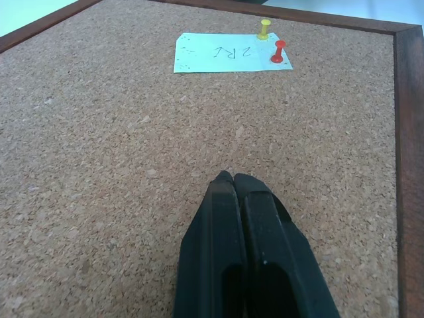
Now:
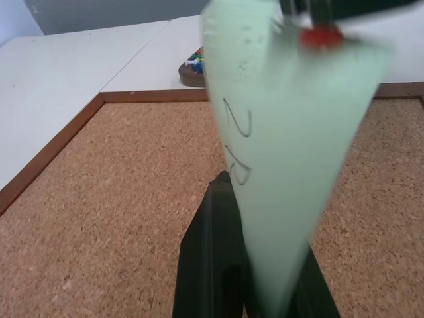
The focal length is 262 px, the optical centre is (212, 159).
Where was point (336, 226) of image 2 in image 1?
[280, 99]
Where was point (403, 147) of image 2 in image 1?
[361, 63]
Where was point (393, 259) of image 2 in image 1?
[316, 123]
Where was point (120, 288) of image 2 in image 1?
[91, 108]
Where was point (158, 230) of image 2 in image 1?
[133, 80]
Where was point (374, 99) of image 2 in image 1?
[355, 29]
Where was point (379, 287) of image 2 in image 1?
[296, 135]
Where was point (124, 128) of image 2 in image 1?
[125, 15]
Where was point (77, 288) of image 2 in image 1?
[55, 104]
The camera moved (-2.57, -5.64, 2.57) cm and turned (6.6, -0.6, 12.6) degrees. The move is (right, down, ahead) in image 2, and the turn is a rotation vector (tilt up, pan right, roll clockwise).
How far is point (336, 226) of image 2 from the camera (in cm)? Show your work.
Match in image 1: (280, 99)
Lens distortion: small
Without the rotation = (280, 99) rotated by (-6.6, 0.6, -12.6) degrees = (270, 116)
Disparity in y = 116 - 226 = -110 px
Pixels from centre = 116 - 159 = -43 px
Depth = (focal length * move down - pixels from centre * move ahead) / disparity = (262 * (-5.64) - (-43) * 2.57) / (-110) = (-1477.68 - (-110.51)) / (-110) = -1367.17 / (-110) = 12.4 cm
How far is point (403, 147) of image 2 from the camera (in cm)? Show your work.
Match in image 1: (361, 63)
Lens distortion: small
Without the rotation = (361, 63) rotated by (-6.6, 0.6, -12.6) degrees = (338, 66)
Disparity in y = 66 - 147 = -81 px
Pixels from centre = 66 - 159 = -93 px
Depth = (focal length * move down - pixels from centre * move ahead) / disparity = (262 * (-5.64) - (-93) * 2.57) / (-81) = (-1477.68 - (-239.01)) / (-81) = -1238.67 / (-81) = 15.3 cm
